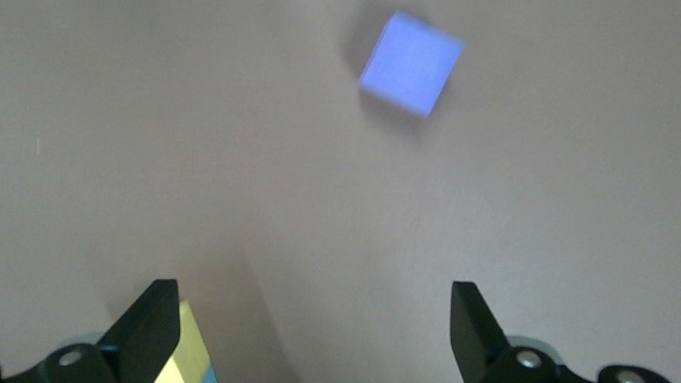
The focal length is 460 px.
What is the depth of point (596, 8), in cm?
41.5
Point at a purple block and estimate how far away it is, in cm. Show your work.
Position in the image: (415, 56)
Opposite edges: (391, 102), (429, 26)
Size in the image = √((429 − 391)² + (102 − 26)²) = 85 px
Real size ≈ 6.5 cm
Distance = focal length × real size / size in the image = 460 × 6.5 / 85 = 35.2 cm
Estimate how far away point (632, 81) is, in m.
0.422
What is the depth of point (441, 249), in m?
0.437
